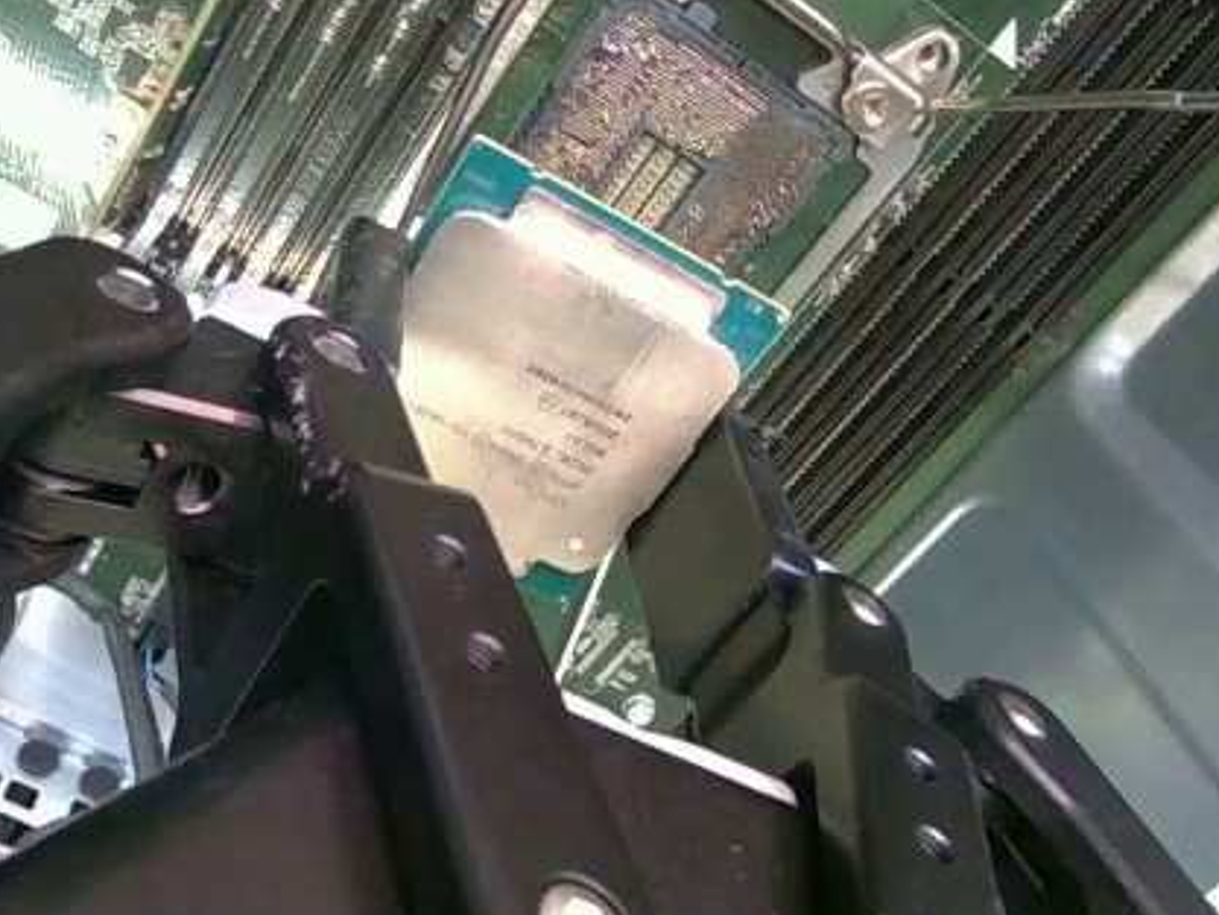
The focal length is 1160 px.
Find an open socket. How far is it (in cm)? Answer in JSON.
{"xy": [679, 115], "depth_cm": 20.5}
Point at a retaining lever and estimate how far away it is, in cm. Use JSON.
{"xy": [1112, 97], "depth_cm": 20.1}
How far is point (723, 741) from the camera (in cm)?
11.5
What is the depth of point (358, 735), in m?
0.075
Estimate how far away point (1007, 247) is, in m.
0.217
